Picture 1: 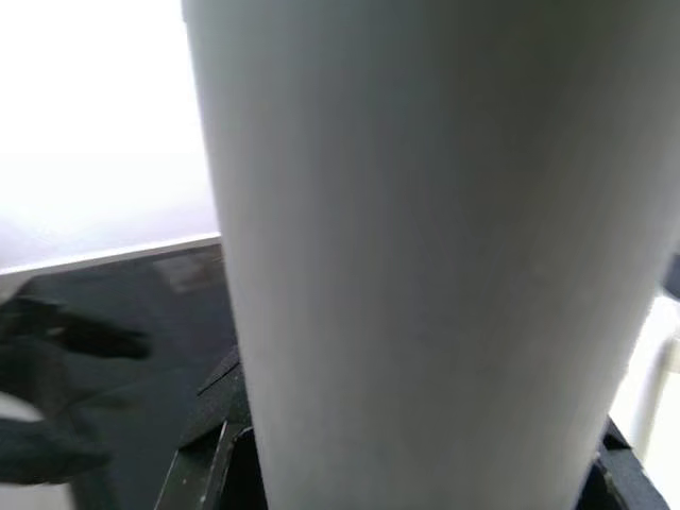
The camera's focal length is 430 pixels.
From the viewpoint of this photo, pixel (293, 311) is 5.2 centimeters away.
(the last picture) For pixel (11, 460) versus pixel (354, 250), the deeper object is pixel (11, 460).
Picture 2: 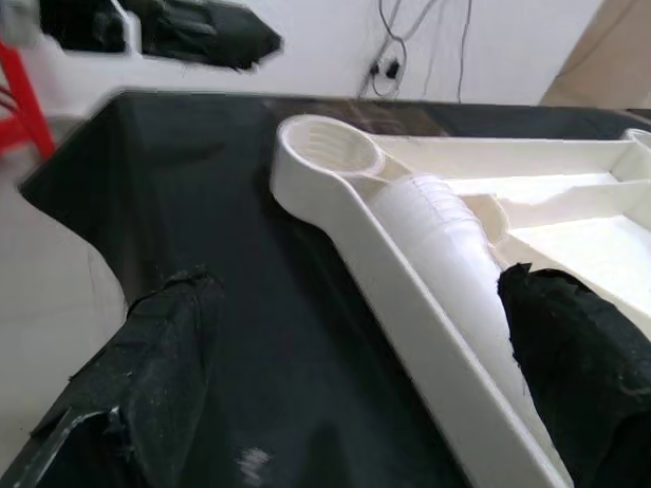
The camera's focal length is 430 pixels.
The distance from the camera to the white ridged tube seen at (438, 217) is 21.1 centimeters.
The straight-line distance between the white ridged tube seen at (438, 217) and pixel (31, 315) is 89.2 centimeters.
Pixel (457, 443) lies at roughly 16.2 centimeters from the camera.
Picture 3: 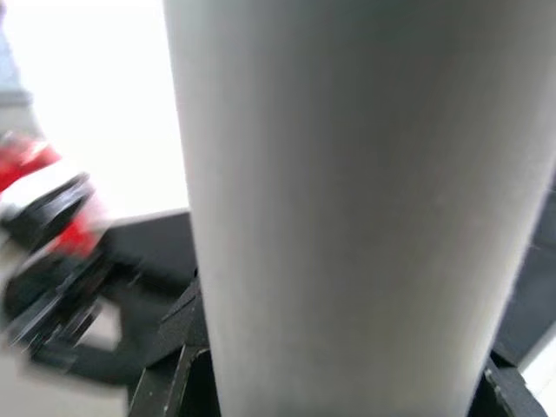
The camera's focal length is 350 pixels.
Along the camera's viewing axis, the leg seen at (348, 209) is 4.4 centimeters out.
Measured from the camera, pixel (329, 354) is 5.5 centimeters away.
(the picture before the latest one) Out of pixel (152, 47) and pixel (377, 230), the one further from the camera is pixel (152, 47).
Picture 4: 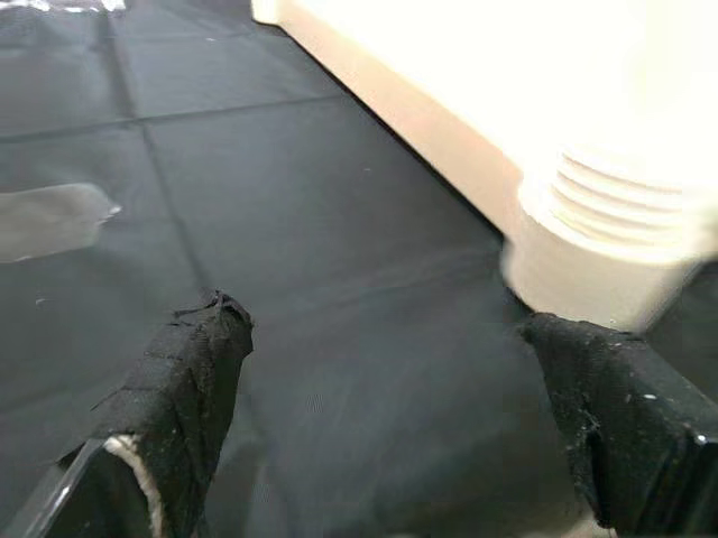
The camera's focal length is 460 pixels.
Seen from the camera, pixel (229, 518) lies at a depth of 12.3 centimeters.
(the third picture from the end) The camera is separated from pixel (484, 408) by 14.7 centimeters.
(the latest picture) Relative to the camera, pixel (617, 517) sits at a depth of 7.3 centimeters.
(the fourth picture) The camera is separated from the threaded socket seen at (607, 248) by 14.9 centimeters.
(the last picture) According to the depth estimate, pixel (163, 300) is 18.3 centimeters from the camera.
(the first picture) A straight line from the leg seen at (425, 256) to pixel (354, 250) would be 0.7 centimeters long.
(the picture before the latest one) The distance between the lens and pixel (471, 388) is 6.4 centimeters.
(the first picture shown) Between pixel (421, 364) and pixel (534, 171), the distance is 2.5 centimeters.
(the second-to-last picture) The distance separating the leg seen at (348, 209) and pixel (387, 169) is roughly 0.7 centimeters.
